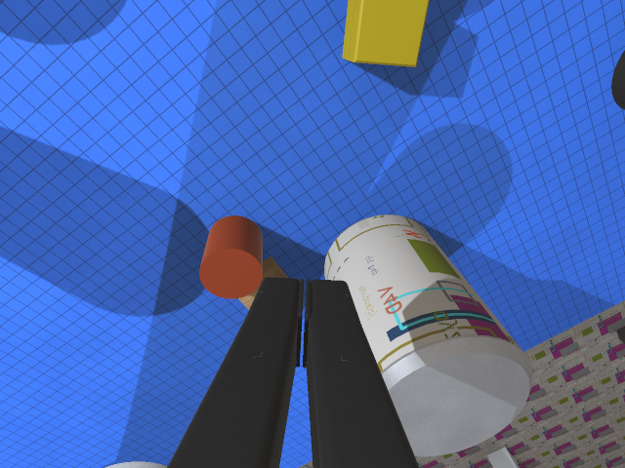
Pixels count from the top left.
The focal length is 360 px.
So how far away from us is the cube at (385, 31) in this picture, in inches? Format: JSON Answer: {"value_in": 5.9}
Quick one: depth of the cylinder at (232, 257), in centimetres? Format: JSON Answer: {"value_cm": 18.6}
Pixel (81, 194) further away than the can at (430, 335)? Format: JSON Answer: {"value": true}
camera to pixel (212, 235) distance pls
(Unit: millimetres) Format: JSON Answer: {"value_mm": 202}
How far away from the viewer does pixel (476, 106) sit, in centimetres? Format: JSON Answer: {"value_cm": 20.0}
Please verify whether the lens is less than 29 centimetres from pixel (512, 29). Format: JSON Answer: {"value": true}
